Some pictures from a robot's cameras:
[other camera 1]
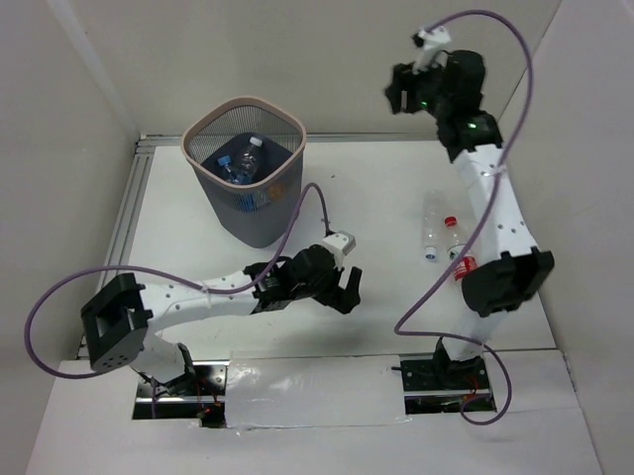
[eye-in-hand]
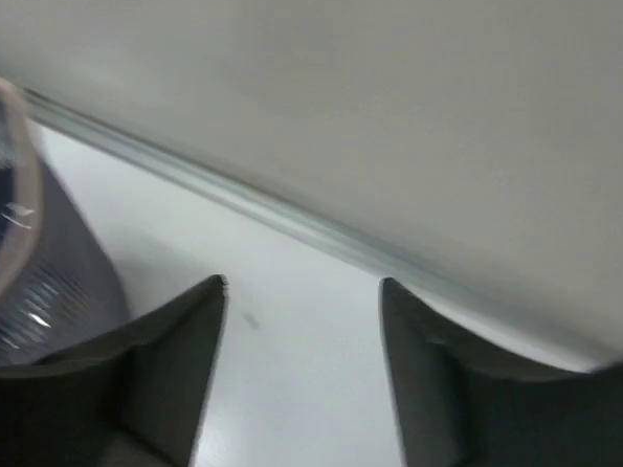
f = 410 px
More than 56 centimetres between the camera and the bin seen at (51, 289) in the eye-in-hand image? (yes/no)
No.

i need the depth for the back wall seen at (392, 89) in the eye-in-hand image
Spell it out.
Forty centimetres.

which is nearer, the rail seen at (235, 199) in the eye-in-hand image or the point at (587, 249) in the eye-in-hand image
The point at (587, 249) in the eye-in-hand image.

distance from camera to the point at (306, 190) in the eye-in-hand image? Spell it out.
Sixty-one centimetres.

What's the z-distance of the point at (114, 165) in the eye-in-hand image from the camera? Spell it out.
Sixty-seven centimetres.

